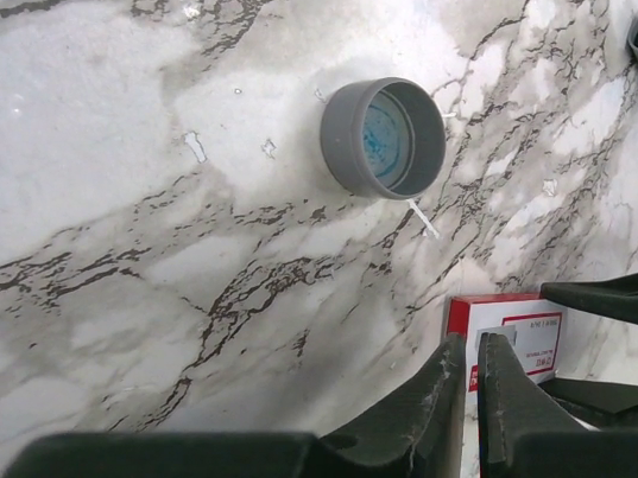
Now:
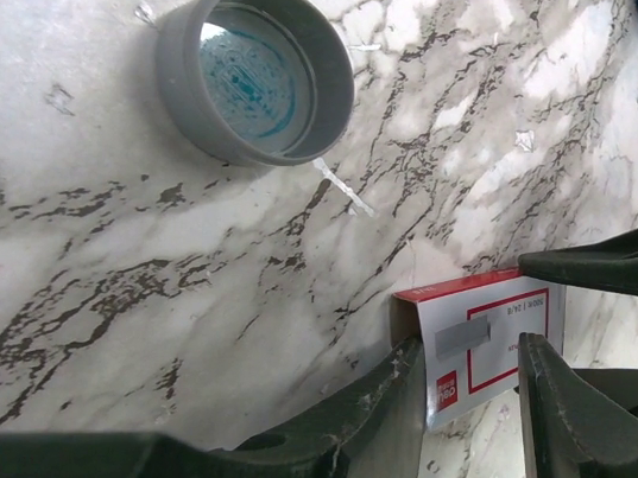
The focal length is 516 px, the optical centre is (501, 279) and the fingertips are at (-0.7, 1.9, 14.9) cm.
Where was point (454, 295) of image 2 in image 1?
[491, 304]
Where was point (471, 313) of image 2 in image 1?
[504, 321]
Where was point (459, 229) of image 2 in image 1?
[496, 253]
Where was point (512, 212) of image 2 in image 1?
[535, 244]
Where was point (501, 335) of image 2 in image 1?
[524, 343]
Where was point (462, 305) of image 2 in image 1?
[499, 313]
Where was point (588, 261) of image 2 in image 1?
[601, 294]
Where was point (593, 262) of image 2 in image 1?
[605, 296]
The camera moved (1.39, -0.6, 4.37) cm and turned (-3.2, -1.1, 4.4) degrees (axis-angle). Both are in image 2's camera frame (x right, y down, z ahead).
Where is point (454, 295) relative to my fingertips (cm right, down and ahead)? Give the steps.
In image 1: (491, 304)
Lens distortion: small
With the camera's turn undone = (491, 304) rotated by (3.2, 1.1, -4.4) degrees = (502, 275)
Shift in x = 502 - 454 = 48 px
Pixels from centre = 502 - 501 = 1 px
Depth = (focal length * move right - pixels from centre * move ahead) / shift = (516 * 1.39 - 1 * 4.37) / 48 = (717.24 - 4.37) / 48 = 712.87 / 48 = 14.9 cm
Right of the camera = (x - centre x) * depth / focal length = (454 - 501) * 14.9 / 516 = -1.4 cm
Down from the camera = (y - centre y) * depth / focal length = (295 - 279) * 14.9 / 516 = 0.5 cm
From the fingertips = (right, down, depth) - fingertips = (-1.4, 0.5, 14.9) - (-0.7, 1.9, 14.9) = (-0.7, -1.4, 0.0) cm
Would closing now pinch that exact spot? maybe
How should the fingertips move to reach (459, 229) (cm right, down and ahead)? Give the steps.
In image 1: (496, 253)
Lens distortion: small
With the camera's turn undone = (496, 253) rotated by (3.2, 1.1, -4.4) degrees = (503, 224)
Shift in x = 503 - 459 = 44 px
Pixels from centre = 503 - 501 = 2 px
Depth = (focal length * move right - pixels from centre * move ahead) / shift = (516 * 1.39 - 2 * 4.37) / 44 = (717.24 - 8.74) / 44 = 708.5 / 44 = 16.1 cm
Right of the camera = (x - centre x) * depth / focal length = (459 - 501) * 16.1 / 516 = -1.3 cm
Down from the camera = (y - centre y) * depth / focal length = (229 - 279) * 16.1 / 516 = -1.6 cm
From the fingertips = (right, down, depth) - fingertips = (-1.3, -1.6, 16.1) - (-0.7, 1.9, 14.9) = (-0.6, -3.5, 1.2) cm
Would closing now pinch that exact spot? no
